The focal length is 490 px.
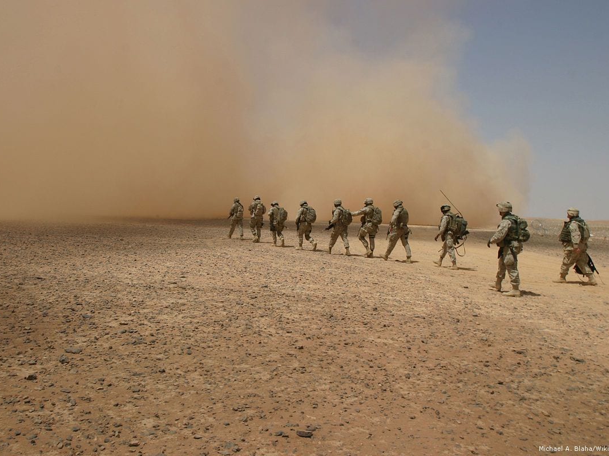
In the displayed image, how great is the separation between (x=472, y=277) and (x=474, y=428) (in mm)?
8014

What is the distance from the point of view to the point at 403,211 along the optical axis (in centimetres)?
1378

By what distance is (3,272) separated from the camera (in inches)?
334

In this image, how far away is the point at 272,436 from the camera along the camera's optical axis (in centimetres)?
407

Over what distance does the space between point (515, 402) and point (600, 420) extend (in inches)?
28.2

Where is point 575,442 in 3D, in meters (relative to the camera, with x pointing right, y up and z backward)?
(2.30, -1.83, -4.22)

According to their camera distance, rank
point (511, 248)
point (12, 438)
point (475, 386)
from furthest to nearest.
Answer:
1. point (511, 248)
2. point (475, 386)
3. point (12, 438)

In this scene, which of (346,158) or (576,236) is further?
(346,158)

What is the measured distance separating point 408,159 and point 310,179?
23.9ft

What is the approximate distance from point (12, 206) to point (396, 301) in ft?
85.3

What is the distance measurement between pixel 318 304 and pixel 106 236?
31.6ft

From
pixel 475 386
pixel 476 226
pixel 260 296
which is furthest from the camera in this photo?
pixel 476 226

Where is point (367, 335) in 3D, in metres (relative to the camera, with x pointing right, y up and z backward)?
(0.84, -1.44, -6.54)

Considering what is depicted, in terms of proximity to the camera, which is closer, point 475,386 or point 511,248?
point 475,386

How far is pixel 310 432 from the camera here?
13.6ft

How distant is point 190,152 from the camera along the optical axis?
32.8 m

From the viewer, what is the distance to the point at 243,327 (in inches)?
256

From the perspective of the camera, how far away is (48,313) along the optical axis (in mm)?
6342

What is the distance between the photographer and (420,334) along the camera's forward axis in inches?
265

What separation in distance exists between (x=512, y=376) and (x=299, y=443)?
2.82 metres

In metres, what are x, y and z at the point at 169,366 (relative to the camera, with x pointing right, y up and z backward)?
(-1.44, -1.48, -5.16)

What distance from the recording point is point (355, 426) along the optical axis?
431 cm
